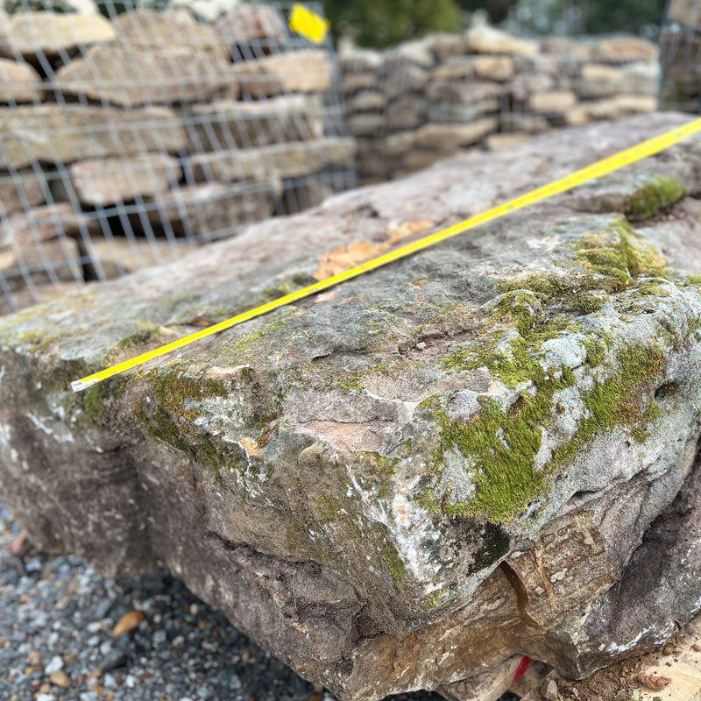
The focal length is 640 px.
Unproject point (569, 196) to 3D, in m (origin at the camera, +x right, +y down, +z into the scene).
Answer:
(0.86, -0.60, 2.49)

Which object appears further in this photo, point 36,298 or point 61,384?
point 36,298

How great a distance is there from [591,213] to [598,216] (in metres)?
0.10

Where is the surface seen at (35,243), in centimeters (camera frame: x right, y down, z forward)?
(-202, -69, 409)

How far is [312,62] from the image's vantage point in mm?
5301

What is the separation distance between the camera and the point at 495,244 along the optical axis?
7.17 ft

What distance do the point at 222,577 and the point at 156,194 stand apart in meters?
3.26

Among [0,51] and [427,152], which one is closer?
[0,51]

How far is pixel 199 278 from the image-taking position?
2.62 meters

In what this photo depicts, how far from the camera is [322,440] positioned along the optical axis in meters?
1.46

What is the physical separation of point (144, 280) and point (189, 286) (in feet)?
1.12

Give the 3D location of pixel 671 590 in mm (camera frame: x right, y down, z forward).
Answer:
(875, 653, 1735)

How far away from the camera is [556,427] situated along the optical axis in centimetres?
149

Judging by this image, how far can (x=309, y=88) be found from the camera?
5.33 m

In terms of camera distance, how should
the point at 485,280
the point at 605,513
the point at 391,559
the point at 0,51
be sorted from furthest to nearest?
the point at 0,51 → the point at 485,280 → the point at 605,513 → the point at 391,559

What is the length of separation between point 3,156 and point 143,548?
2967 millimetres

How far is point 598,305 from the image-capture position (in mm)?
1737

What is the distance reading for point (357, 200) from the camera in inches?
130

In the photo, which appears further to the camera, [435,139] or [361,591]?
[435,139]

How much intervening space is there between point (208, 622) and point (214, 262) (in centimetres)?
150

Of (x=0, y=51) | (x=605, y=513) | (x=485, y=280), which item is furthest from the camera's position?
(x=0, y=51)

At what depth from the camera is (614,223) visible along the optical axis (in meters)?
2.17

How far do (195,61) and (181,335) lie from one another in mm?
3370
